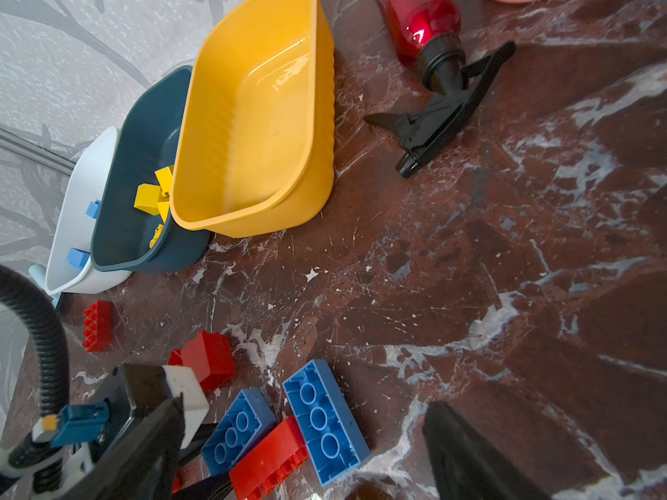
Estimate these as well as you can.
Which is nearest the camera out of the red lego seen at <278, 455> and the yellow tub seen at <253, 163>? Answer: The red lego is the nearer one.
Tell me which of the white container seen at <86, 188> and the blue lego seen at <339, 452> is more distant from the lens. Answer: The white container is the farther one.
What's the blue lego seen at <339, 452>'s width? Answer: Probably around 3.6cm.
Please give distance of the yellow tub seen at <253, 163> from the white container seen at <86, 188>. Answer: Approximately 38.5cm.
